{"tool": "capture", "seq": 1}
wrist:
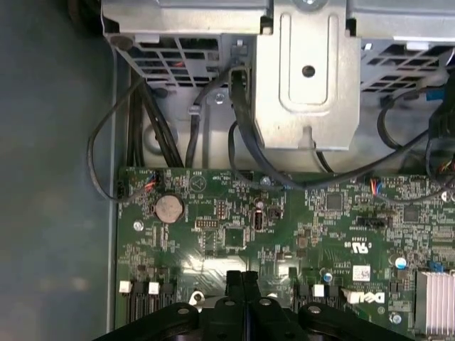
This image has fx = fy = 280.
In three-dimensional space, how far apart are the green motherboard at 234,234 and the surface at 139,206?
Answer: It comes to 7.5cm.
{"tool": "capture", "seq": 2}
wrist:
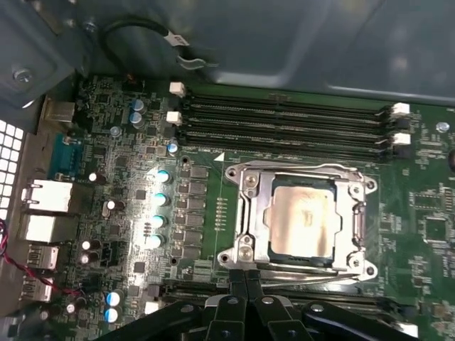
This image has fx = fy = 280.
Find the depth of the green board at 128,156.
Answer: About 19.0cm.
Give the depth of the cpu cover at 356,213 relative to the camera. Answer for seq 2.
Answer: The camera is 18.1cm from the cpu cover at 356,213.
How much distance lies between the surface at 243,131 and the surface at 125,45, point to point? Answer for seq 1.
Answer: It comes to 7.5cm.
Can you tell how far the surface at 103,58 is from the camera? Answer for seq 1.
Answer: That's 18.7cm.
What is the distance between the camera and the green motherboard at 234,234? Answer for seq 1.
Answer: Close to 21.1cm.
